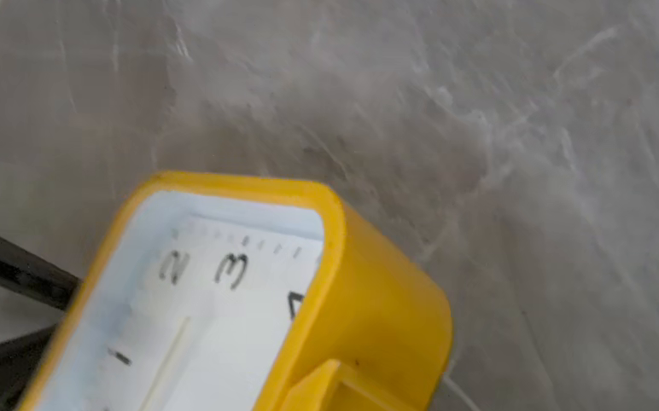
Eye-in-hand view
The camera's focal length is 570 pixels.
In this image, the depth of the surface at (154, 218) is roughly 15.7 centimetres.
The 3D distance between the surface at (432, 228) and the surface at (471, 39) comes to 6.7 centimetres.
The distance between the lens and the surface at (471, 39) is 22.5 centimetres.
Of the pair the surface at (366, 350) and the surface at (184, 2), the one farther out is the surface at (184, 2).
